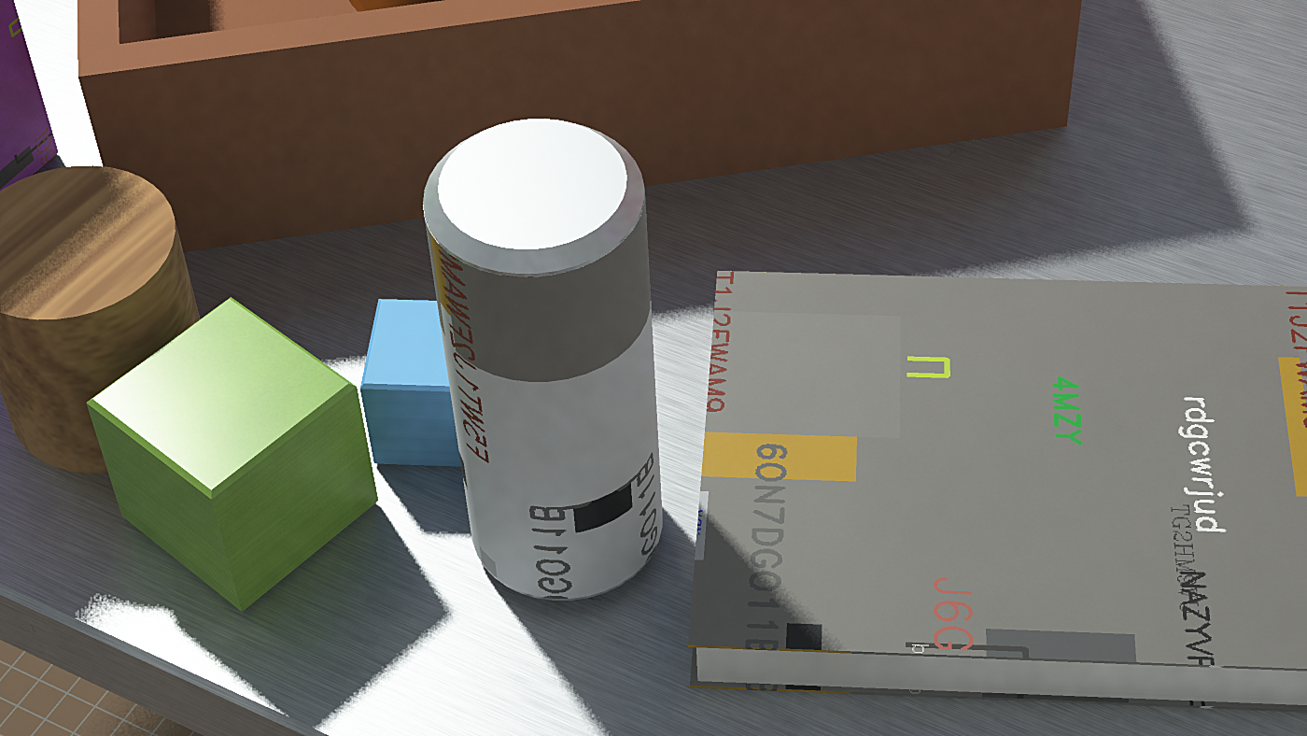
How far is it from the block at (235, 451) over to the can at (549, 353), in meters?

0.101 metres

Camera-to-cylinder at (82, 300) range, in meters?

0.657 metres

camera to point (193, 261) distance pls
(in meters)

0.756 metres

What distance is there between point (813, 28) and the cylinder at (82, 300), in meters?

0.232 metres

